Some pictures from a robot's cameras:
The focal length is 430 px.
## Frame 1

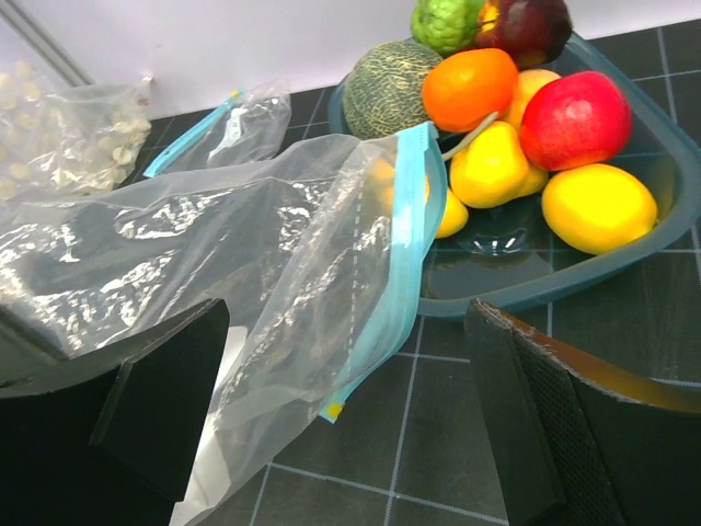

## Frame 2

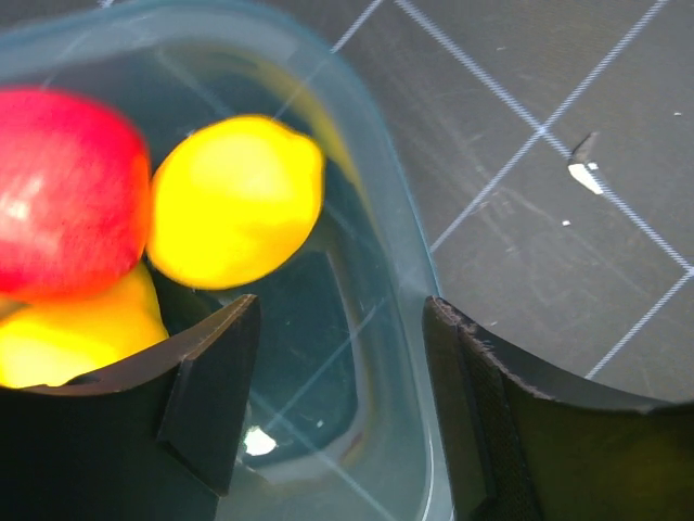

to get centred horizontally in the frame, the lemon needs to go right.
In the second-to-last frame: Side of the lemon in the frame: right.
